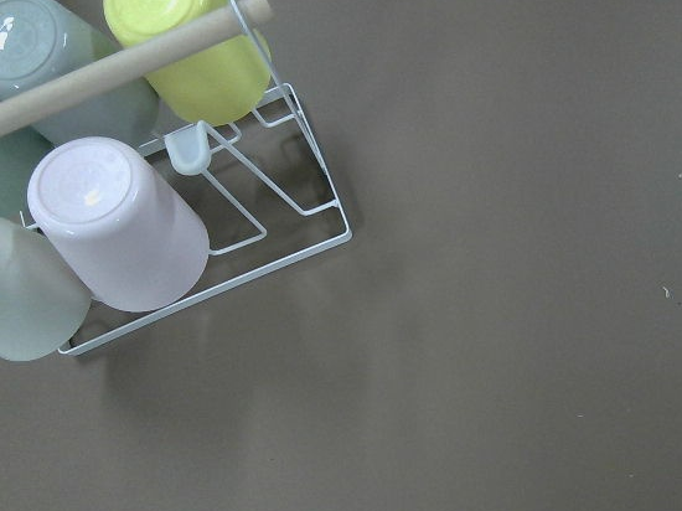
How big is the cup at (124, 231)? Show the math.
Real span ~ 10.0 cm
Endpoints: (53, 151), (182, 296)
Span in the image = sqrt((182 - 53)**2 + (296 - 151)**2) = 194 px
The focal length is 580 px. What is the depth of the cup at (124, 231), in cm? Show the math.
Depth = focal length * real span / span in the image = 580 * 10.0 / 194 = 29.9 cm
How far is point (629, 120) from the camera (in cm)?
42.5
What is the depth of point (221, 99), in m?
0.341
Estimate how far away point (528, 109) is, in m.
0.432
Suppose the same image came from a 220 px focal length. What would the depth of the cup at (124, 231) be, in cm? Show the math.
Depth = focal length * real span / span in the image = 220 * 10.0 / 194 = 11.3 cm
